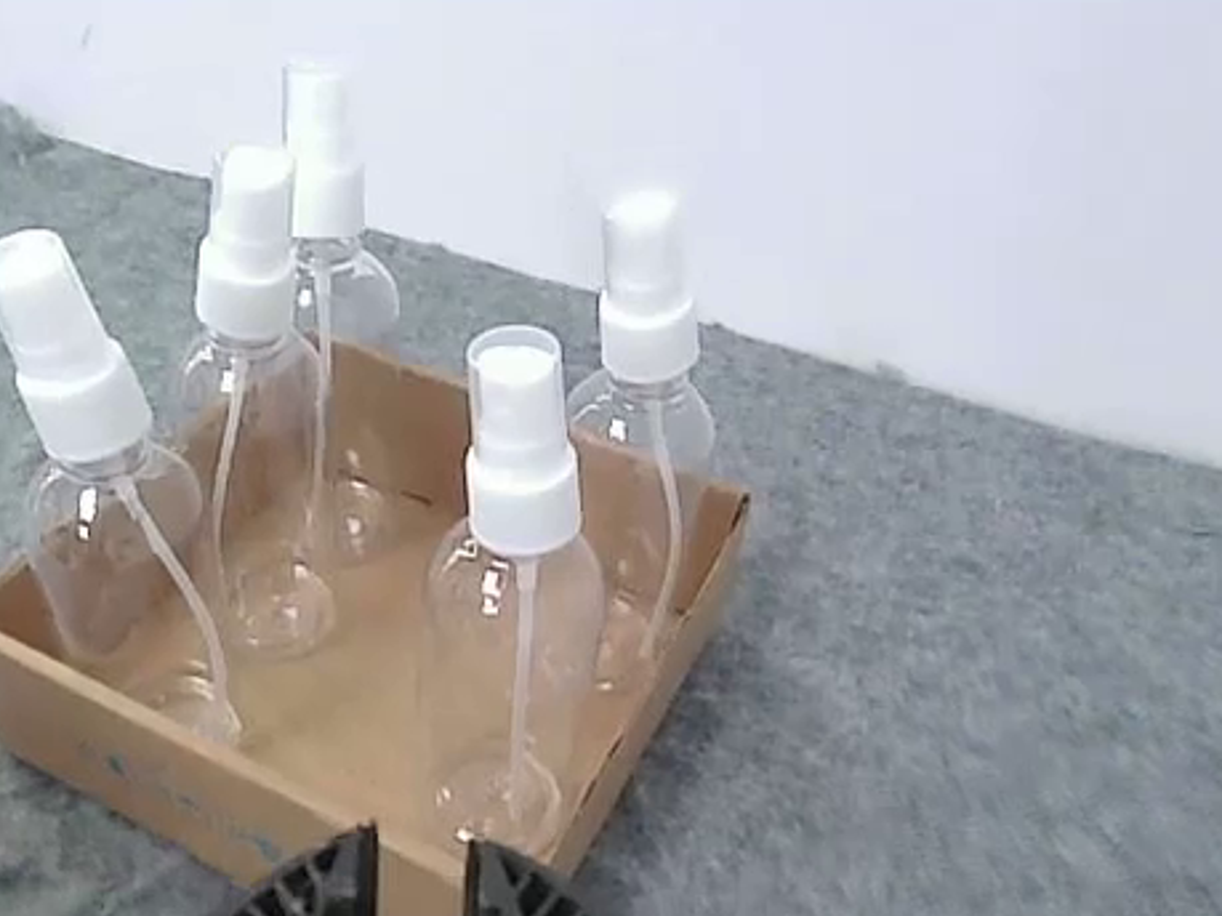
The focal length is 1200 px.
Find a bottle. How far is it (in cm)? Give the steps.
Pixel: (115, 499)
Edges: (29, 505), (191, 474)
Apparent span = sqrt((191 - 29)^2 + (505 - 474)^2) = 165 px
True span ≈ 3.5 cm
Depth = focal length * true span / apparent span = 1200 * 3.5 / 165 = 25.5 cm
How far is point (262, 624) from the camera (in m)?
0.362
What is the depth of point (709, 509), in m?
0.352
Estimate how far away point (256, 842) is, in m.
0.285
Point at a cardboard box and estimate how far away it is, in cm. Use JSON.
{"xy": [328, 765], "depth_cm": 33.3}
